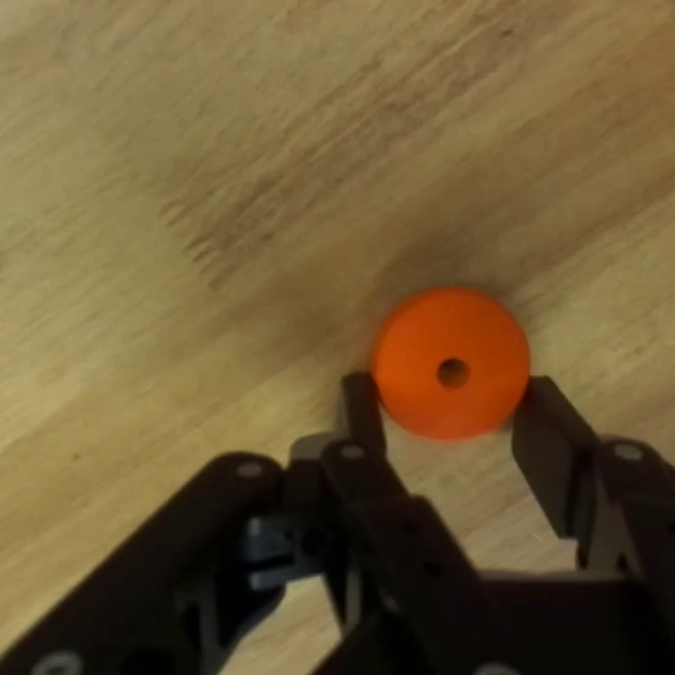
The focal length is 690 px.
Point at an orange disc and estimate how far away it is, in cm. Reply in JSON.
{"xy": [450, 352], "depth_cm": 15.4}
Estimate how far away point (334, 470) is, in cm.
12.1
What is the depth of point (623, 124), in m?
0.162
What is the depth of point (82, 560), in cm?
17.2
